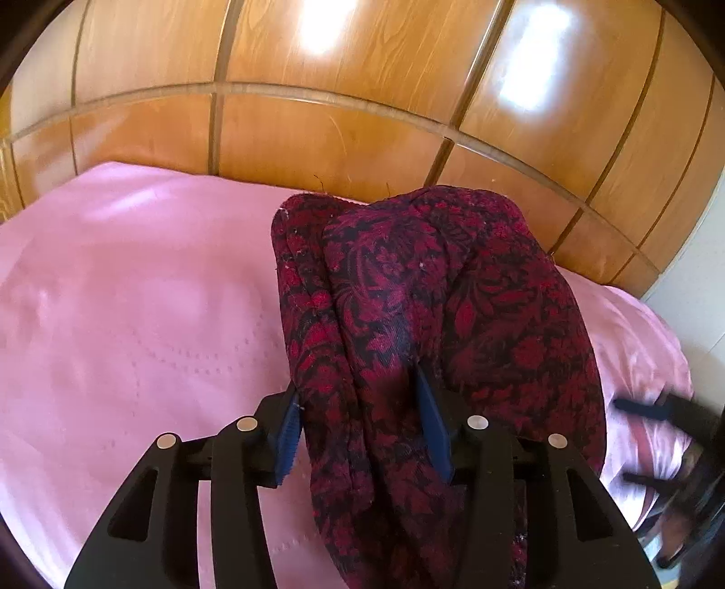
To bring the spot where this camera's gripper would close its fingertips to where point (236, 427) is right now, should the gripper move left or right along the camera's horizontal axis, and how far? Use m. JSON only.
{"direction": "left", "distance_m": 0.037}

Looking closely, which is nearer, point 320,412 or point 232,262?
point 320,412

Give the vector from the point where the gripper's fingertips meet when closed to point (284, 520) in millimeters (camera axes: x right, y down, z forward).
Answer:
(-49, 102, 3)

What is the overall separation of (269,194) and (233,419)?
0.326 metres

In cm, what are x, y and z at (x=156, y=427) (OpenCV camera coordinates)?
(-14.5, 8.7, 14.2)

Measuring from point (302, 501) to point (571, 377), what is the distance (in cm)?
17.6

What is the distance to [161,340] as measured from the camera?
185 mm

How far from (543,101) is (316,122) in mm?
407

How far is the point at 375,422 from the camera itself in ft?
0.328

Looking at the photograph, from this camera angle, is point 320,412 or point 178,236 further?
point 178,236

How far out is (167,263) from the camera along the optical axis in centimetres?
23.8

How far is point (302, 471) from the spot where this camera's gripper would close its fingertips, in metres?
0.090

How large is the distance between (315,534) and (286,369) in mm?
126

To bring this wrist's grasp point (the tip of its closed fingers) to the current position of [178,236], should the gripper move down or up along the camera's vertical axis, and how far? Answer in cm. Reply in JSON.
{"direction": "up", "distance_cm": 11.4}

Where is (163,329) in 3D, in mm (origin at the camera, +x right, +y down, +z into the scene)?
(-167, 21, 192)

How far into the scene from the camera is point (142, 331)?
183 millimetres

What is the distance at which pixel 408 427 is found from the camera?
0.332ft

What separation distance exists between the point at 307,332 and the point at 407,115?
0.417 meters

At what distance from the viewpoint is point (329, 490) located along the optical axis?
3.38 inches

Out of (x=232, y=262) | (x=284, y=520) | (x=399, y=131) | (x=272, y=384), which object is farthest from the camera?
(x=399, y=131)

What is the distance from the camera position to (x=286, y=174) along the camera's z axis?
1.434 ft

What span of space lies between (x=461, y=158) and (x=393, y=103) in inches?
6.14

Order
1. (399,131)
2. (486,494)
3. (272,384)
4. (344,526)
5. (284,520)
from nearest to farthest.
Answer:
(486,494)
(344,526)
(284,520)
(272,384)
(399,131)

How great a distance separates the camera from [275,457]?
0.066 metres

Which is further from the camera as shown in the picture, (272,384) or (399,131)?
(399,131)

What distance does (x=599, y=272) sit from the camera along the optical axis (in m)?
0.624

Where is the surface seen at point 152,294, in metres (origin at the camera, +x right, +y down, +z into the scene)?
(-0.196, -0.009, 0.209)
